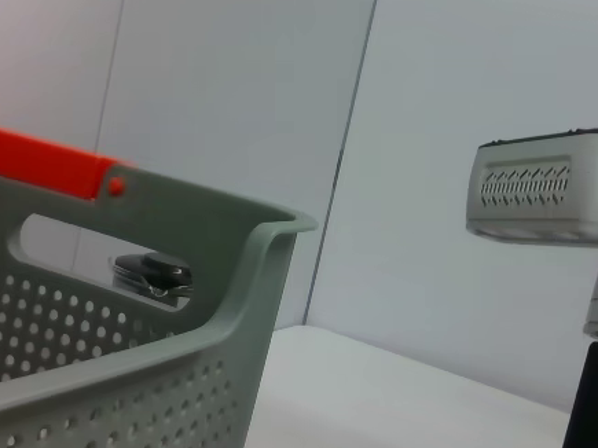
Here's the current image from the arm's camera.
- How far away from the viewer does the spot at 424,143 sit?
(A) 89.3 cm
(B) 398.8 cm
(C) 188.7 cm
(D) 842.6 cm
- (A) 89.3 cm
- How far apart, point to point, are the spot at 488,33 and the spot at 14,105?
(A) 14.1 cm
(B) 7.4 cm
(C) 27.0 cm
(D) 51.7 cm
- (D) 51.7 cm
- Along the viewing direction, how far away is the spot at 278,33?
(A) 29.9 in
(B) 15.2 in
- (A) 29.9 in
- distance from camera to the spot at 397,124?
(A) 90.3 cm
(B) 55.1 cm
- (A) 90.3 cm
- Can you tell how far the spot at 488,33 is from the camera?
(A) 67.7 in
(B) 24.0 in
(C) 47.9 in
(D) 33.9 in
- (D) 33.9 in
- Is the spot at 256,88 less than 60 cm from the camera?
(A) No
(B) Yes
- (A) No
